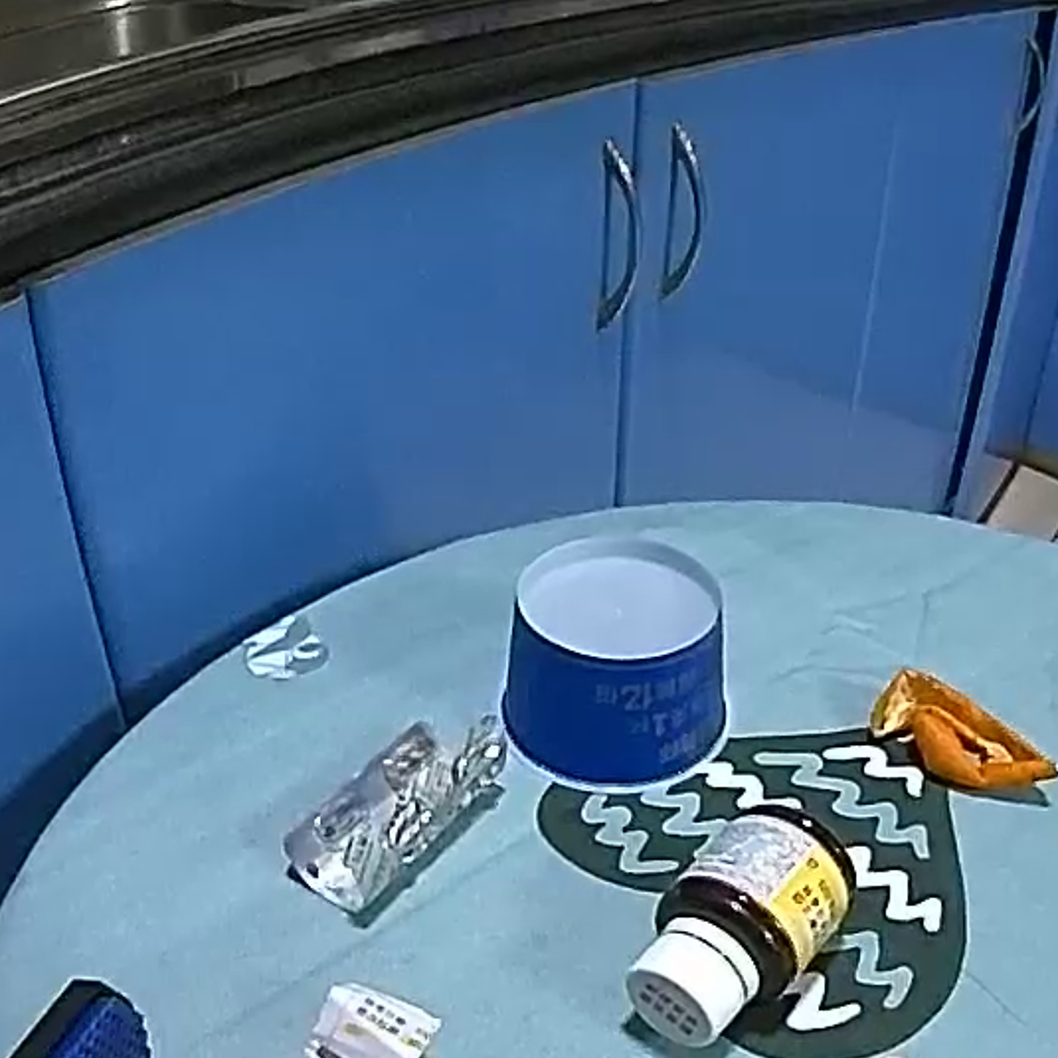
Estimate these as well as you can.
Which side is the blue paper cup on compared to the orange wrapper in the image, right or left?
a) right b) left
b) left
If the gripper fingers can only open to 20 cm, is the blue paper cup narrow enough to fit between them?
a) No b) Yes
b) Yes
